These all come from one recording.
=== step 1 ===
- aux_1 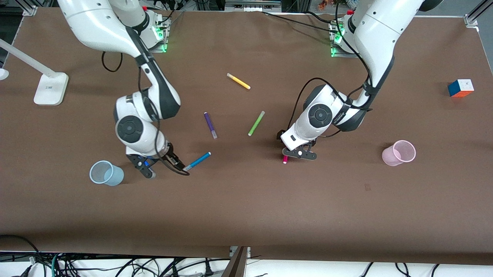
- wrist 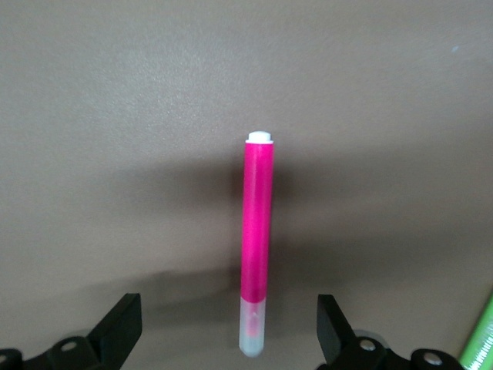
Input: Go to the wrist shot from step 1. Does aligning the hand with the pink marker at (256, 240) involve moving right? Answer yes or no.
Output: yes
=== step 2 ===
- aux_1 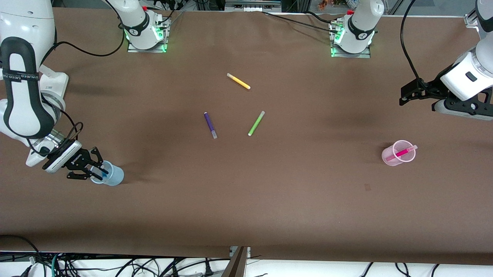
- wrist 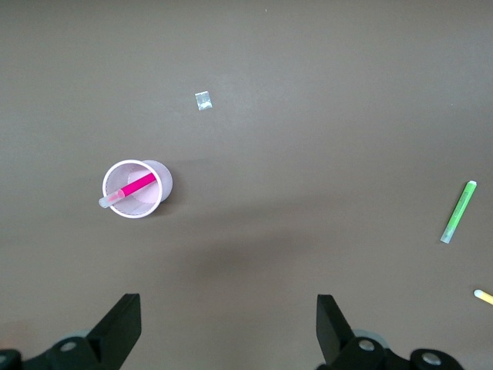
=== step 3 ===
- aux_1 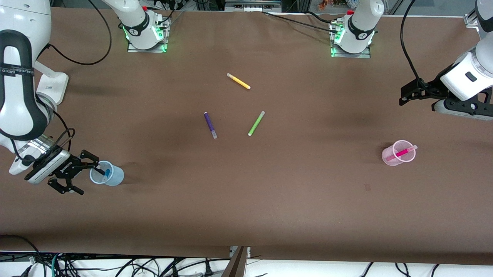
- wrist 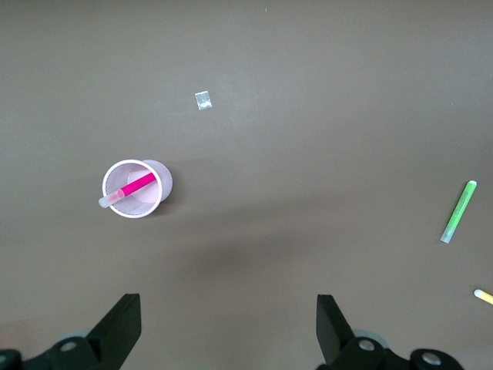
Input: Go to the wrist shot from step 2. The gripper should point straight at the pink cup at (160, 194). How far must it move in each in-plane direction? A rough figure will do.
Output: left 13 centimetres; up 3 centimetres
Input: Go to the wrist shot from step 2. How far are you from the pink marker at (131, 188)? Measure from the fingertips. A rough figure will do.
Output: 36 centimetres
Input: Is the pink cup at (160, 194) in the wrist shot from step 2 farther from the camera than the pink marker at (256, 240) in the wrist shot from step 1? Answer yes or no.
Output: yes
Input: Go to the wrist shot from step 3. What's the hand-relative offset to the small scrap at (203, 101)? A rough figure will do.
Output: left 7 centimetres; up 18 centimetres; forward 38 centimetres
